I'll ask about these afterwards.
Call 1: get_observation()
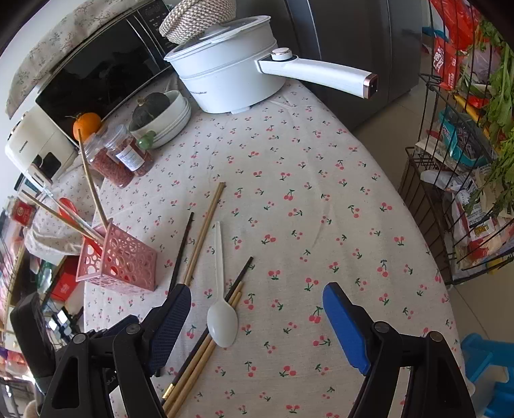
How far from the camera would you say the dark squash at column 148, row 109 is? 15.2 in
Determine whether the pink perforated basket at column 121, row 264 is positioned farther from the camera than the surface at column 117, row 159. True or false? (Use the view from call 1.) False
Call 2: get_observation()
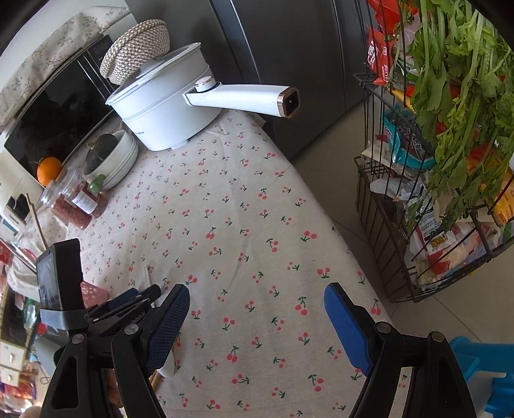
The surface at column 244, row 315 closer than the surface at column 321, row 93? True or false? True
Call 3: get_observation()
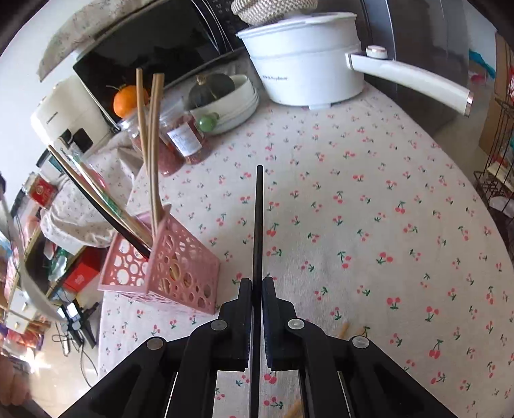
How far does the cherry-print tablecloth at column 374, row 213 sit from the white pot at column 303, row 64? 10.1 in
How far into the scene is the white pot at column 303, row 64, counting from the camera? 10.8 in
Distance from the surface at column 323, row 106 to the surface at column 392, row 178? 8.1 in
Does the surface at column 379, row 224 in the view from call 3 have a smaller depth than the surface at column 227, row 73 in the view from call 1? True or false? True
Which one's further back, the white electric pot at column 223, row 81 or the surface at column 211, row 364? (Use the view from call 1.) The white electric pot at column 223, row 81
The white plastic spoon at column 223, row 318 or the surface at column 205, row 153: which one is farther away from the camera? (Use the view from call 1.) The surface at column 205, row 153
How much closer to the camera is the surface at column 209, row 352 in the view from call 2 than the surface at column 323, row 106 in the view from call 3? 6.5 in
